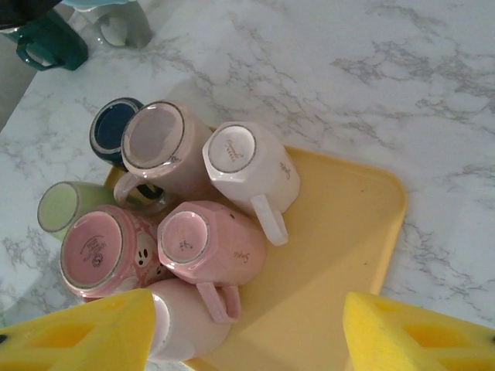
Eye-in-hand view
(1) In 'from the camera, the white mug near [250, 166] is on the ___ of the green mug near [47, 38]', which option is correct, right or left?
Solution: Right
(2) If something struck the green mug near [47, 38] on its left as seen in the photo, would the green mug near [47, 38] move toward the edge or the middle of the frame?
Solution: The middle
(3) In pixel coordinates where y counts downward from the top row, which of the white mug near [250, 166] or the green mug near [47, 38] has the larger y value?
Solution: The white mug
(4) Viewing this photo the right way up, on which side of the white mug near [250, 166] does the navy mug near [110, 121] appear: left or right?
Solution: Left
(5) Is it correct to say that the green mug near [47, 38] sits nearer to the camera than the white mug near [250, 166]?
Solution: No
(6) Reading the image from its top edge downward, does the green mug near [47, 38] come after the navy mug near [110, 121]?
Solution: No
